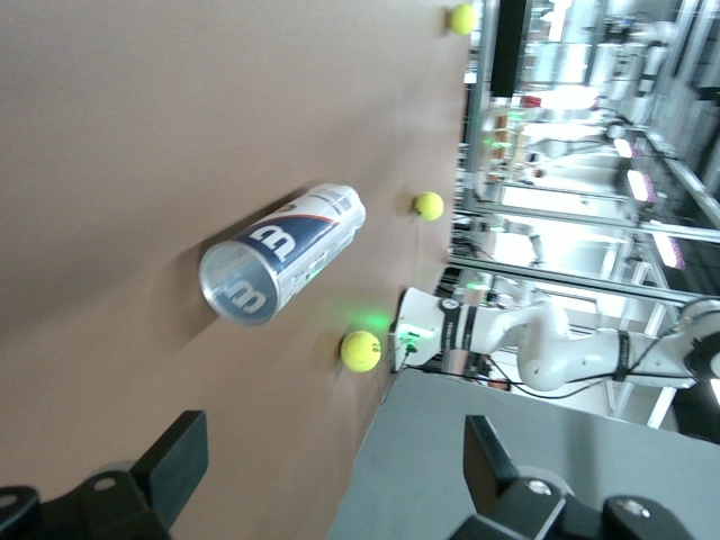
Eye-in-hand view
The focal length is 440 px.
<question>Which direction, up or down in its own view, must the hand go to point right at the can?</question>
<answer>Up.</answer>
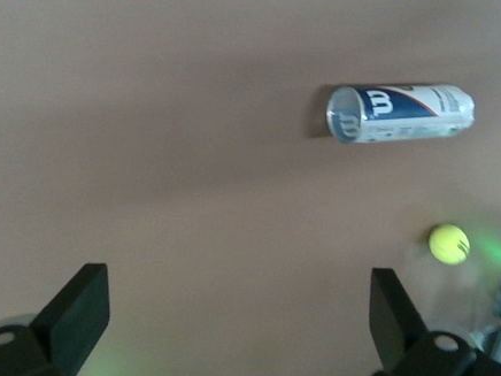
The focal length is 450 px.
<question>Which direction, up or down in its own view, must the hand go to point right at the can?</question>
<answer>Up.</answer>
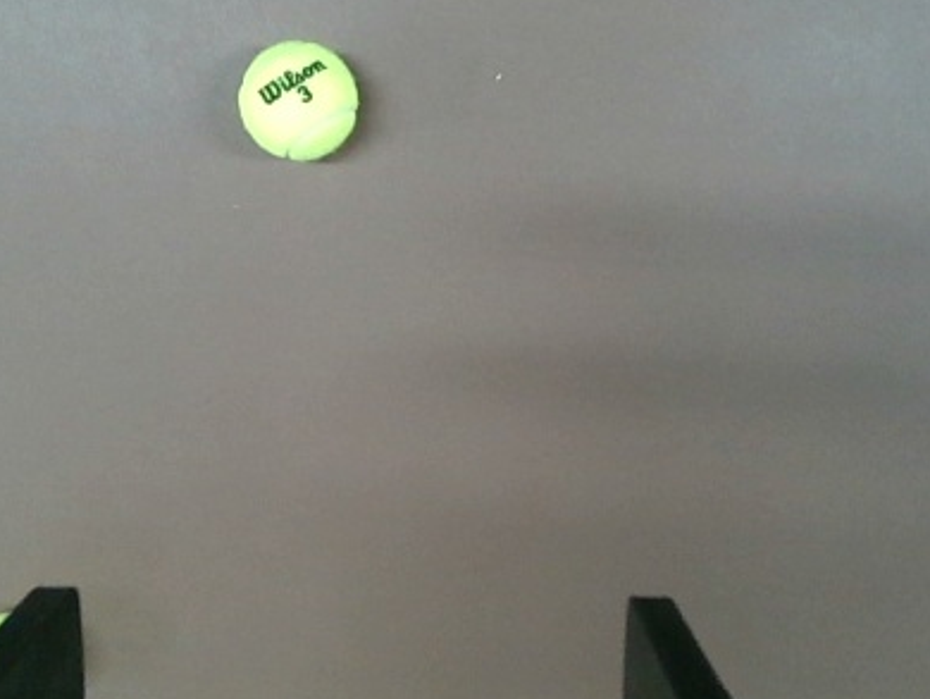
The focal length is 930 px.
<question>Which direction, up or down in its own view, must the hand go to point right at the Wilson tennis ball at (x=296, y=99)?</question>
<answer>Up.</answer>
